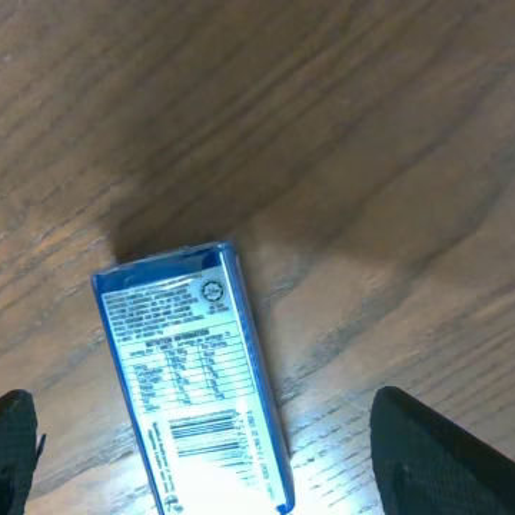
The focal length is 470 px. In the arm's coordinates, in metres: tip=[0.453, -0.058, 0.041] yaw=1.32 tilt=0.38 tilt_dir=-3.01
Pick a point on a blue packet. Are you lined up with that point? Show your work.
Blue packet: at (170, 295)
Going straight down, the gripper lands at: (212, 380)
Gap right in the image ≈ -0.011 m
Gap up in the image ≈ 0.022 m
Image right, in the arm's axes = (cos(yaw), sin(yaw)) = (cos(1.32), sin(1.32)) = (0.248, 0.969)
Image up, in the arm's axes = (-sin(yaw), cos(yaw)) = (-0.969, 0.248)
Move = gap right * image right + gap up * image up = -0.011 * (0.248, 0.969) + 0.022 * (-0.969, 0.248) = (-0.024, -0.005) m
Goal = tip + move = (0.453, -0.058) + (-0.024, -0.005) = (0.429, -0.063) m
Distance to move = sqrt((-0.024)^2 + (-0.005)^2) = 0.025 m
Lined up (within 0.02 m)? 0.025 >= 0.02, so no
